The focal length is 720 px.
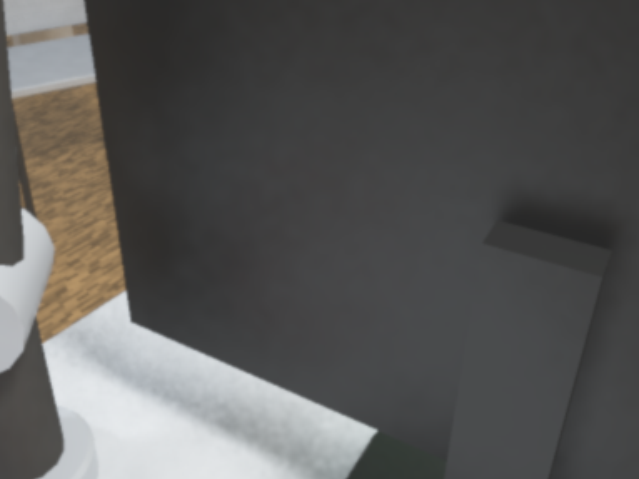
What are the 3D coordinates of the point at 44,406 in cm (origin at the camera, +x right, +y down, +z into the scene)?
(-19.8, 12.0, 50.9)

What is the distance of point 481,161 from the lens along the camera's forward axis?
0.373m

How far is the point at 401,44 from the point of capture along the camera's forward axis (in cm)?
36.1

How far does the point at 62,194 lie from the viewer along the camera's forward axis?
242.3cm

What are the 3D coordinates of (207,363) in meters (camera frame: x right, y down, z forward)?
(-0.107, 0.118, 0.689)

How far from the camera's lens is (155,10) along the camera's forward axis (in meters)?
0.423

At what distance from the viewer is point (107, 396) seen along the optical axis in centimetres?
64.8

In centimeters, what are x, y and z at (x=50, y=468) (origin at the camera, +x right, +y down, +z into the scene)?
(-20.3, 17.3, 53.6)

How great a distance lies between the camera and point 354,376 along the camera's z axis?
0.495 m

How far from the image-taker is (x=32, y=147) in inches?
107.10

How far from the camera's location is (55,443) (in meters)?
0.535

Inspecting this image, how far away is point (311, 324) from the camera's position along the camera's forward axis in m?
0.491
